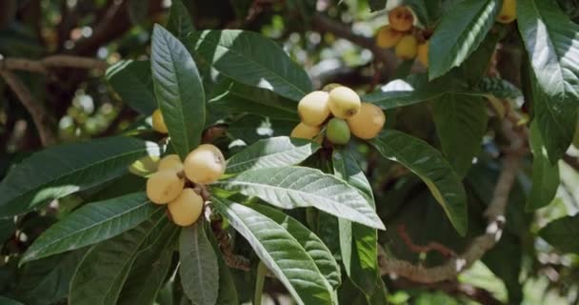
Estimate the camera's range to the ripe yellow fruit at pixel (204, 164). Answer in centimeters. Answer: I'd say 106.3 cm.
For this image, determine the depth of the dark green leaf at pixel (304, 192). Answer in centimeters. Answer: Close to 106.4 cm.
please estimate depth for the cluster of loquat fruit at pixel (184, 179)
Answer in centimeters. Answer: It's 108.2 cm away.
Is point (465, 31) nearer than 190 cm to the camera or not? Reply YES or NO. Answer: YES
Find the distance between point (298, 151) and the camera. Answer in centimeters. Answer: 111.4 cm or so.
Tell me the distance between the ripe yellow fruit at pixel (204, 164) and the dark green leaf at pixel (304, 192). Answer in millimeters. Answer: My estimate is 93 mm.
